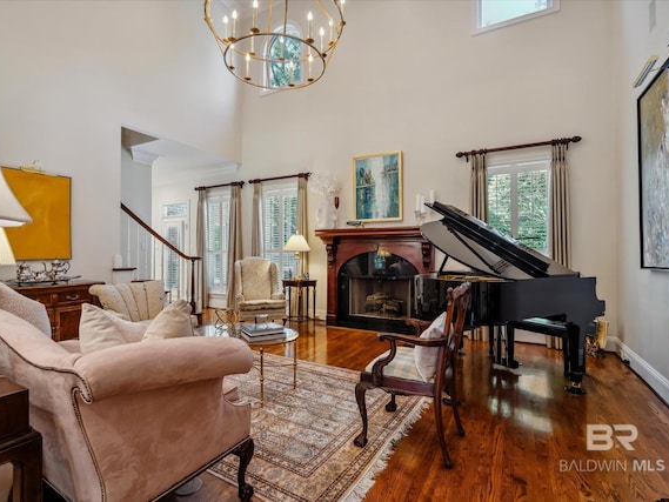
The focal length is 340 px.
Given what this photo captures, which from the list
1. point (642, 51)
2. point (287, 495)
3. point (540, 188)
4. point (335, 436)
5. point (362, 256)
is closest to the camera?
point (287, 495)

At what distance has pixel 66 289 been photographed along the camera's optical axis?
11.5 feet

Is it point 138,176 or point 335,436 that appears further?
point 138,176

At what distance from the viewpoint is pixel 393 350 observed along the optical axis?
2.06 metres

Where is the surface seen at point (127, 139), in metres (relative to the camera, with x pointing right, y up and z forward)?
(-3.31, 1.78, 5.31)

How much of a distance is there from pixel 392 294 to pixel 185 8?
580 centimetres

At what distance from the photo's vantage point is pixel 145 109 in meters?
4.85

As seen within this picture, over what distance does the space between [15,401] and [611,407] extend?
3605 mm

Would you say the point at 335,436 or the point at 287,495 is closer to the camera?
the point at 287,495

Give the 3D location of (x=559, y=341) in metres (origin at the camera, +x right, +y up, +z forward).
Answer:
(2.79, -1.13, 4.25)

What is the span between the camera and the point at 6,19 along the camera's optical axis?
3485 mm

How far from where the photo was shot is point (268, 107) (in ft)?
21.4

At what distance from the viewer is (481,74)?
4.87 meters

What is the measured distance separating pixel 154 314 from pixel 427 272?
3583 mm

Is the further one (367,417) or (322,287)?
(322,287)

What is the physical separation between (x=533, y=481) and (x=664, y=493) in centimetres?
61

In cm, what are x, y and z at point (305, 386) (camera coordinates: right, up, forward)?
(-27, -121, 302)

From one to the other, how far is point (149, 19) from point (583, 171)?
637 centimetres

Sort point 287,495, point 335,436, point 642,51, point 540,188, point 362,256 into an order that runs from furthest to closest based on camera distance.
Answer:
point 362,256 > point 540,188 > point 642,51 > point 335,436 > point 287,495

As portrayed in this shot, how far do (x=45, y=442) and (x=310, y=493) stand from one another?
3.82 feet

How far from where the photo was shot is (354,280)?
18.7ft

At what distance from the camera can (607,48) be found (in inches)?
165

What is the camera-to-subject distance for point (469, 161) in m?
4.83
